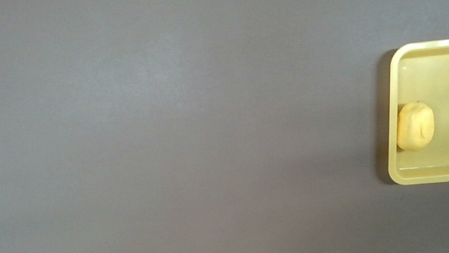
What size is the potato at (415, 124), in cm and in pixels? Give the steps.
Actual size ≈ 8.8 cm
Edge pixels: (415, 102), (415, 150)
Size in the image = 150 - 102 = 48 px
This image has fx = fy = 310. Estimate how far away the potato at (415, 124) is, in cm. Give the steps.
Depth = focal length × actual size / size in the image = 310 × 8.8 / 48 = 56.8 cm
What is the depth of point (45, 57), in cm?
60.5
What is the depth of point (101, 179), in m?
0.655
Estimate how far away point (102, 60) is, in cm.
60.0
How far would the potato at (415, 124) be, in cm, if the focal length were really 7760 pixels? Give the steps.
Depth = focal length × actual size / size in the image = 7760 × 8.8 / 48 = 1422.7 cm
